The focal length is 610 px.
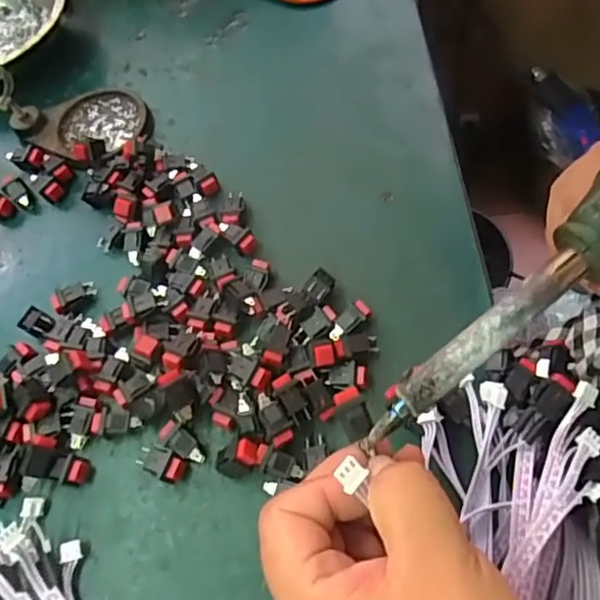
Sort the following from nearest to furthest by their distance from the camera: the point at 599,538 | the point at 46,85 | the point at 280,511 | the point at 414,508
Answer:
the point at 414,508
the point at 280,511
the point at 599,538
the point at 46,85

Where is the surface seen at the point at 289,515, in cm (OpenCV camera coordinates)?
(-0.3, 7.1, 21.9)

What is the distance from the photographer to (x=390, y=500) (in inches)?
8.00

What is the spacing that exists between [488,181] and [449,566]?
1.03 m

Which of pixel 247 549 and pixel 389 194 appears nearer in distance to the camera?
pixel 247 549

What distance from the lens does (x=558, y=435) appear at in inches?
10.82

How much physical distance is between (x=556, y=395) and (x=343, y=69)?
0.876 feet

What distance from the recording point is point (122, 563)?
315 millimetres

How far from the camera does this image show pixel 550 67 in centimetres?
94.6

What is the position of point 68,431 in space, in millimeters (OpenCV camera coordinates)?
(-118, 65, 332)

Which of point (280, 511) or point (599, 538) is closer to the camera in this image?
point (280, 511)

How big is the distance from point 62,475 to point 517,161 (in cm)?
99.1

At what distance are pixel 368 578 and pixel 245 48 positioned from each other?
367mm

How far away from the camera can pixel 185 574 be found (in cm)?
31.1

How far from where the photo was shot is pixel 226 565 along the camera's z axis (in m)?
0.31

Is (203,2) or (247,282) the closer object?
(247,282)

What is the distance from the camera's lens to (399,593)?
19.1 centimetres

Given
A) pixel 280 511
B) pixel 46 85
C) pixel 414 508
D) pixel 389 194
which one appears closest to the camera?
pixel 414 508

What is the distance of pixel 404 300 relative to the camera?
1.140ft

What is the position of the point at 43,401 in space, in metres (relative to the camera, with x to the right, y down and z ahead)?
(-0.133, 0.050, 0.334)

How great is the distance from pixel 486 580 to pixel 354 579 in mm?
40

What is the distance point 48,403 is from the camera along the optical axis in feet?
1.10

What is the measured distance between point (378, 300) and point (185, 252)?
0.12 m
